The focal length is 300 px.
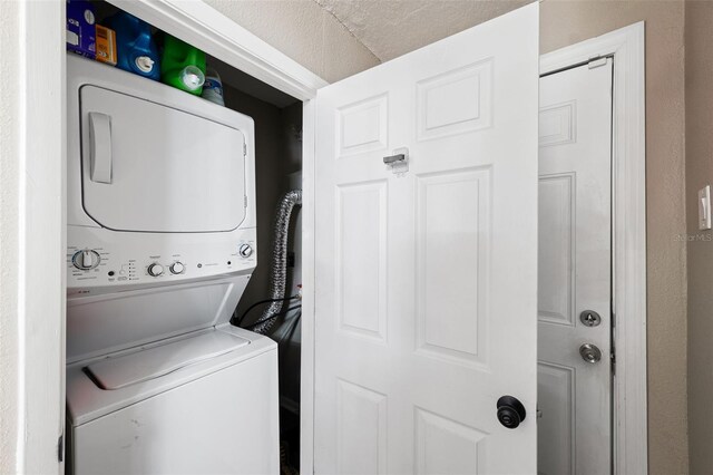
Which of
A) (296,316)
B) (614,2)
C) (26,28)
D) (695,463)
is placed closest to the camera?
(26,28)

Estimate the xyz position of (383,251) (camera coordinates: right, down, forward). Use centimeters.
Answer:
(10, 5, 114)

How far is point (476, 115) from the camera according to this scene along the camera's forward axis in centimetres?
94

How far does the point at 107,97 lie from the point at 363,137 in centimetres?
86

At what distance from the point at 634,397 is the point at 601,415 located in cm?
15

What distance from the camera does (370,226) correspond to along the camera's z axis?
3.88 feet

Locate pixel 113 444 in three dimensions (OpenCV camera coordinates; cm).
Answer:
(-69, 59, 85)

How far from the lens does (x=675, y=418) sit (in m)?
1.08

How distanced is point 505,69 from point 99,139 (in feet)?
4.07

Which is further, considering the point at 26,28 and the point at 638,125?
the point at 638,125

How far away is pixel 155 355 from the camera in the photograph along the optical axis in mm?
1152

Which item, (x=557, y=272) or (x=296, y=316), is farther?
(x=296, y=316)

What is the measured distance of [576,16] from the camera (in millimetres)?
1294

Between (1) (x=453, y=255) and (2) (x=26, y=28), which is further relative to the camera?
(1) (x=453, y=255)

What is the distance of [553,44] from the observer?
53.1 inches

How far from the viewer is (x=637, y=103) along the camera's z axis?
1.15 metres

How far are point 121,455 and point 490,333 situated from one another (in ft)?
3.72

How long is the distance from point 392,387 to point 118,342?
106 cm

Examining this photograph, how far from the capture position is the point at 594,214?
124 cm

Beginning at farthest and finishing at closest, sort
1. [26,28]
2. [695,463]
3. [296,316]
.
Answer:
[296,316] > [695,463] > [26,28]

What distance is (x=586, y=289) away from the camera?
4.13 ft

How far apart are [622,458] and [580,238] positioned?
0.86 meters

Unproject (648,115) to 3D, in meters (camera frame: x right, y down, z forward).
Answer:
(1.10, -0.46, 1.13)
